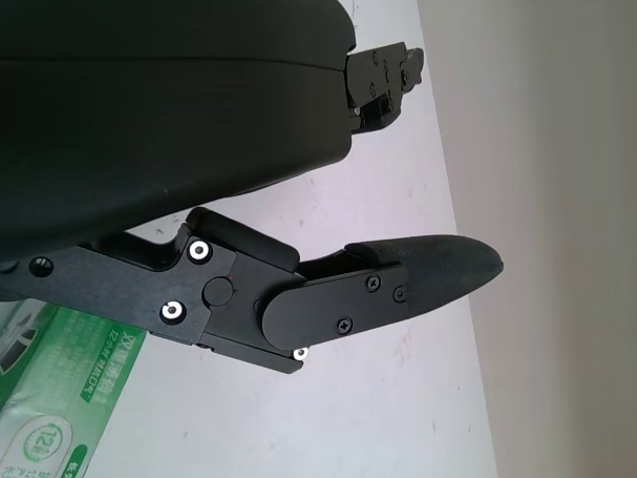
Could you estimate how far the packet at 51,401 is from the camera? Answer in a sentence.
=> The depth is 3.3 inches.
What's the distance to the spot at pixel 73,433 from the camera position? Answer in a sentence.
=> That's 3.4 inches.
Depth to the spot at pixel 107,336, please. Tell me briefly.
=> 3.8 inches, roughly.
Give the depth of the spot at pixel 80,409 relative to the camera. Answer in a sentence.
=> The spot at pixel 80,409 sits about 3.5 inches away.
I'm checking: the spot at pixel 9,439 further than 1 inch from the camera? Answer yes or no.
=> Yes
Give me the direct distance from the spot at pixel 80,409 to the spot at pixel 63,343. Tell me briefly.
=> Just about 0.6 inches.
